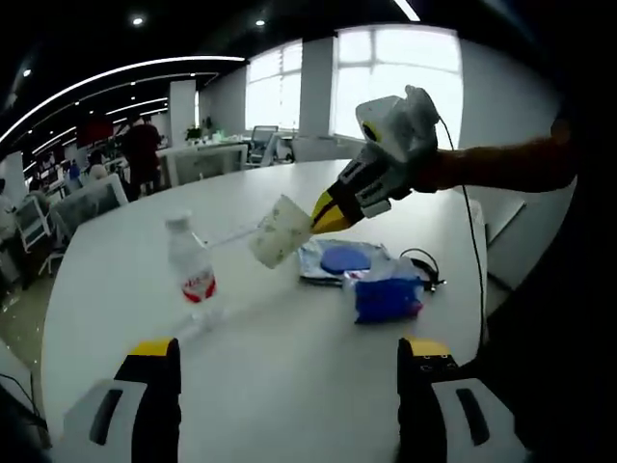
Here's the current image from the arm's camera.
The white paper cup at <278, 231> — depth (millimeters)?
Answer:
263 millimeters
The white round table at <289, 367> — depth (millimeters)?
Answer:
240 millimeters
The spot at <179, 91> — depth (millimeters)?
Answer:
3569 millimeters
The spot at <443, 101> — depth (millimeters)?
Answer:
1403 millimeters
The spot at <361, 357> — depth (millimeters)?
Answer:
247 millimeters
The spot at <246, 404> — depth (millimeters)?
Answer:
191 millimeters
